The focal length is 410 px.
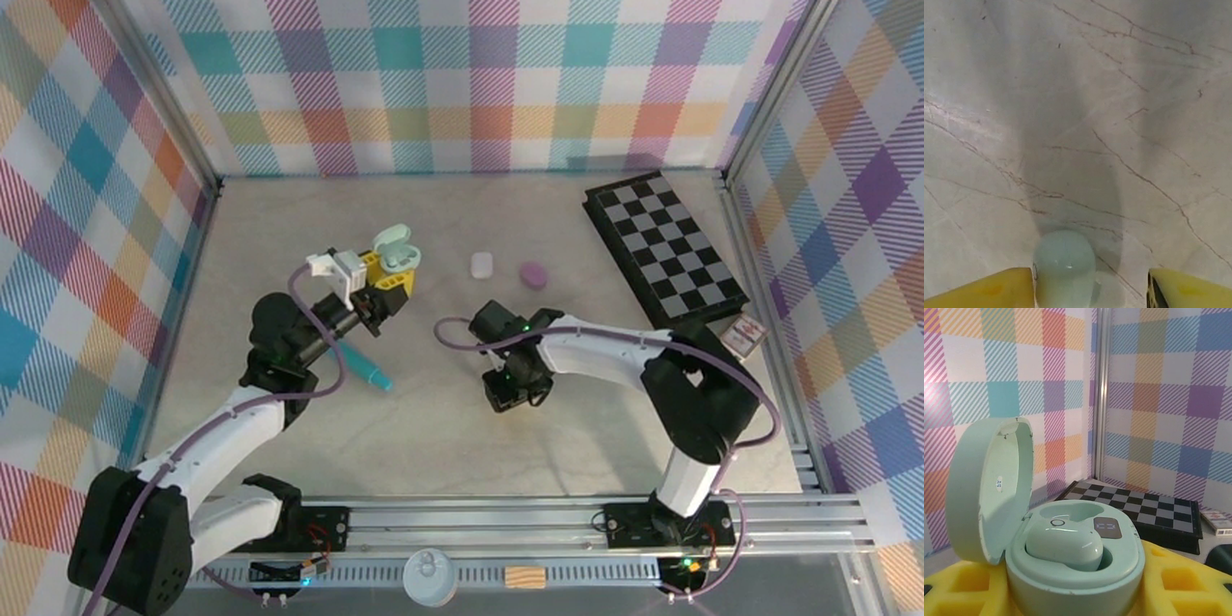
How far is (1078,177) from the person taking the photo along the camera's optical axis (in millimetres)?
96

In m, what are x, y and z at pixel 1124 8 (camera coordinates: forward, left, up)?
(0.080, -0.009, 0.029)

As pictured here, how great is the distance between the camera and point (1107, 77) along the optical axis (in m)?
0.086

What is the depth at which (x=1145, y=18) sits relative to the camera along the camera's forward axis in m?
0.080

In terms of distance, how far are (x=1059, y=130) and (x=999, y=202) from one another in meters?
0.025

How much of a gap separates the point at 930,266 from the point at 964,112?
4.6 centimetres

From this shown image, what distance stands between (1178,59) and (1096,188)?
0.035 m

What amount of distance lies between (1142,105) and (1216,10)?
0.94 inches

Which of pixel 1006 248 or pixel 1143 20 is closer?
pixel 1143 20

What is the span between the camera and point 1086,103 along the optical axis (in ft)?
0.290

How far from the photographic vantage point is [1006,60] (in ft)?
0.285

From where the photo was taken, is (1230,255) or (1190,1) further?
(1230,255)

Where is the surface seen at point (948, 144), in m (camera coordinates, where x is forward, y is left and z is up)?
(0.096, 0.031, 0.002)

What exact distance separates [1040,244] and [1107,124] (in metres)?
0.034

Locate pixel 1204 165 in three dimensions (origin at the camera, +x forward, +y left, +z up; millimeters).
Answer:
(91, -28, -2)

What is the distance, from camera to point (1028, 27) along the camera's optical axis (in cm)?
8.4

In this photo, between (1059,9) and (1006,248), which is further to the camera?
(1006,248)

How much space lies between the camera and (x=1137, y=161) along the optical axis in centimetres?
9.2

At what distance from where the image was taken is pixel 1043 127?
0.302ft

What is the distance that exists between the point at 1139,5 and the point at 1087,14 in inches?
0.41

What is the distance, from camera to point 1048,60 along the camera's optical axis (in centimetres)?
8.6
